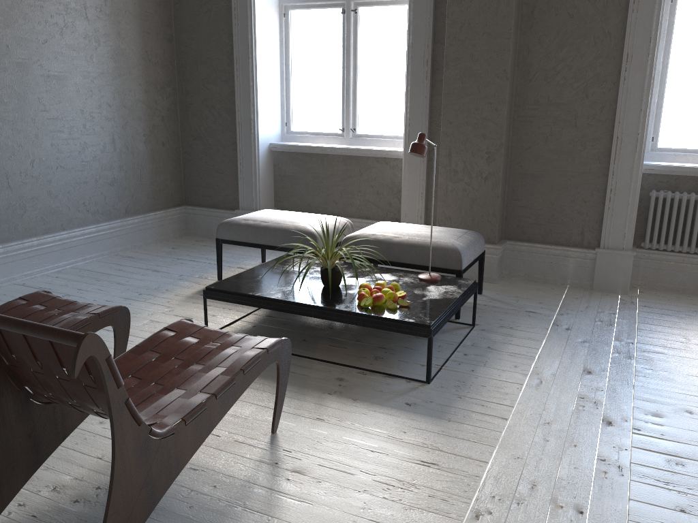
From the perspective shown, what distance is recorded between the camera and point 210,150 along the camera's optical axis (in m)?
5.49

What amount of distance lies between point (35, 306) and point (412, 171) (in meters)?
2.87

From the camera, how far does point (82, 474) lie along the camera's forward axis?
2115 millimetres

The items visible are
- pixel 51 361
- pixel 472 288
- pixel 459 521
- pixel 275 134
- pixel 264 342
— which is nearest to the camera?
pixel 51 361

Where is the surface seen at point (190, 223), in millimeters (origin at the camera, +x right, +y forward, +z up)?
(-1760, 5757, 367)

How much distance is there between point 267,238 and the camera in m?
4.13

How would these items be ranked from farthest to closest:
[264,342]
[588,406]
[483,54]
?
1. [483,54]
2. [588,406]
3. [264,342]

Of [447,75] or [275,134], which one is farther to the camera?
[275,134]

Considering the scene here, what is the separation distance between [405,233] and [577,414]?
1651 mm

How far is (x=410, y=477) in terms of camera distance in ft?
7.02

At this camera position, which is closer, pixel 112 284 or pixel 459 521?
pixel 459 521

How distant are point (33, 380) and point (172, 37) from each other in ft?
14.1

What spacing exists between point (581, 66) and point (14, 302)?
3659 millimetres

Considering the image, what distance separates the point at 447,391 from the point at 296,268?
132 cm

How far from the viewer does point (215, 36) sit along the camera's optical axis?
520 cm

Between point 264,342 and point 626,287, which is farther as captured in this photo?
point 626,287

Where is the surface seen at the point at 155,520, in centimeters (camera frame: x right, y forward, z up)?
(-69, 189, -81)

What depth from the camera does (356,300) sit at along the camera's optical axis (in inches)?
122

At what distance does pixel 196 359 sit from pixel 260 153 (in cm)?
335

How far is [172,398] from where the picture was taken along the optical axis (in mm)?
2014

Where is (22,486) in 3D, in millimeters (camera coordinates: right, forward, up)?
(-1130, 1933, -721)

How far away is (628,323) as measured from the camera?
370 cm

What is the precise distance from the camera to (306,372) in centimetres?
295
